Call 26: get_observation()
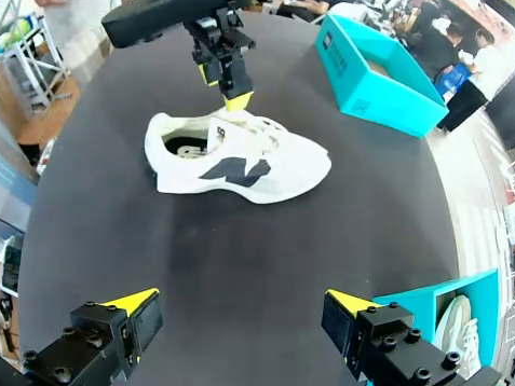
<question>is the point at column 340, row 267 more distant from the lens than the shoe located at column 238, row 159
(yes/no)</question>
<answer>Yes</answer>
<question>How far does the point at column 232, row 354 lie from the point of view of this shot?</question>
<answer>Approximately 25.9cm</answer>
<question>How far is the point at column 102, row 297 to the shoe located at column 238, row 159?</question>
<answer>Approximately 28.8cm</answer>
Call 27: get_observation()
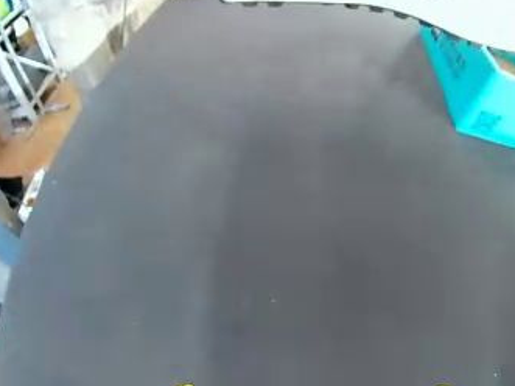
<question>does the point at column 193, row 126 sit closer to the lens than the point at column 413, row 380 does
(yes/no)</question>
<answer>No</answer>
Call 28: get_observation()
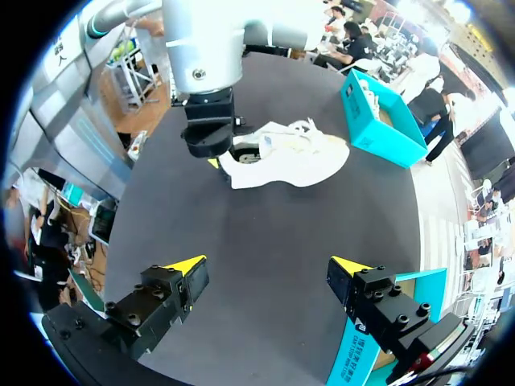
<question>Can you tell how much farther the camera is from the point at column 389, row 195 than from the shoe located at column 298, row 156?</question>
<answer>Approximately 14.5cm</answer>
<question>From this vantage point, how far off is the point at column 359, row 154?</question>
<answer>Approximately 49.6cm</answer>
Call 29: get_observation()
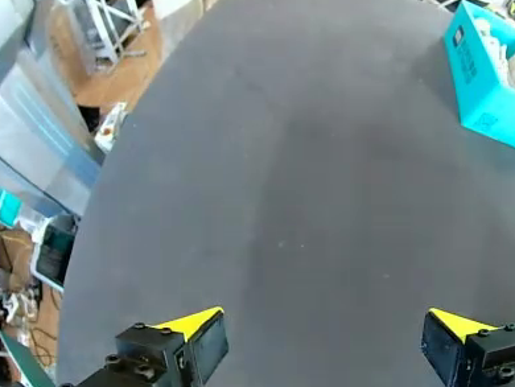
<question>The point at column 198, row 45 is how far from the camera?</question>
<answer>Approximately 57.4cm</answer>
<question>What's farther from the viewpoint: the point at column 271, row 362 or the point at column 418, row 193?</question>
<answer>The point at column 418, row 193</answer>
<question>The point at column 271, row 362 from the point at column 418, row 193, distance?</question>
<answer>Approximately 33.4cm</answer>
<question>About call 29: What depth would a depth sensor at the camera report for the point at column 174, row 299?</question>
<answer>Approximately 35.6cm</answer>
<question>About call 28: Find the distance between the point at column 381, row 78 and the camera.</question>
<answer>Approximately 223.2cm</answer>
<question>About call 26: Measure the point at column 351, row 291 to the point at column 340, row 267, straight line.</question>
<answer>Approximately 4.7cm</answer>
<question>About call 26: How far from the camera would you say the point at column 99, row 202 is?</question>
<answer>Approximately 31.3cm</answer>
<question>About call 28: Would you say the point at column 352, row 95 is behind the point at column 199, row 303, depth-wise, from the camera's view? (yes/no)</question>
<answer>Yes</answer>
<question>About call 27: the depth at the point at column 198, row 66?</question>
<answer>Approximately 56.5cm</answer>
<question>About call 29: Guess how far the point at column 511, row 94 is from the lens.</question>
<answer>Approximately 30.4cm</answer>
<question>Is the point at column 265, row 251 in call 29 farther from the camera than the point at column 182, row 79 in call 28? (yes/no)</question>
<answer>Yes</answer>
